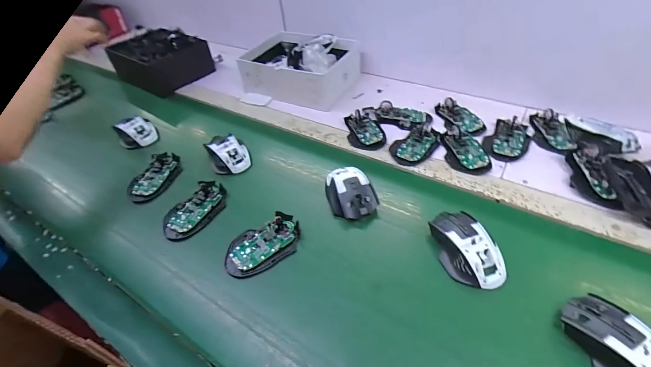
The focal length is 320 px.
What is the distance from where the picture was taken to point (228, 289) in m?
0.43

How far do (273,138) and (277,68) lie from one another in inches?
7.15

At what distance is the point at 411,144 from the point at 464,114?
0.16 metres

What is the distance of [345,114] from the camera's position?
27.38 inches

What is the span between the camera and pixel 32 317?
1.827ft

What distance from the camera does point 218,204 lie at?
1.737 ft

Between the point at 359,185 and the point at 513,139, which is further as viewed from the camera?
the point at 513,139

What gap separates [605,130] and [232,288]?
67.1 cm

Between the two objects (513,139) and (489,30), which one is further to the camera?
(489,30)

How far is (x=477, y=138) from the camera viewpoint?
0.60 metres

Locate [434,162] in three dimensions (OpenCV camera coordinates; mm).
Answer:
(196, -38, 572)

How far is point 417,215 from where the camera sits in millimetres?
492

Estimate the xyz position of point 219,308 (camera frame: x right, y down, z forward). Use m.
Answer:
(-0.136, 0.159, 0.407)

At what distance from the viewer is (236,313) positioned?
403 mm

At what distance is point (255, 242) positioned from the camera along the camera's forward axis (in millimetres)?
462

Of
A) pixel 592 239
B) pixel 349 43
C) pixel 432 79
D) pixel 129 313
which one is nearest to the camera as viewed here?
pixel 129 313

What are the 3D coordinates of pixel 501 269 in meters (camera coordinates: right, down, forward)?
(0.221, 0.109, 0.402)

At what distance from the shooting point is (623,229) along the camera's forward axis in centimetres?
44.5

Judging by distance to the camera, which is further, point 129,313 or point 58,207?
point 58,207

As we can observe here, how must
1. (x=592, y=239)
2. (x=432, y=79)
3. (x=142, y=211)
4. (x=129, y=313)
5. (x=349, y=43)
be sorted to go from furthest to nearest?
1. (x=432, y=79)
2. (x=349, y=43)
3. (x=142, y=211)
4. (x=592, y=239)
5. (x=129, y=313)

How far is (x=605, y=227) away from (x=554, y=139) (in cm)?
19.4

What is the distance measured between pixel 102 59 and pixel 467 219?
122.6cm

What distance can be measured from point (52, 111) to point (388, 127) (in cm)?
82.8
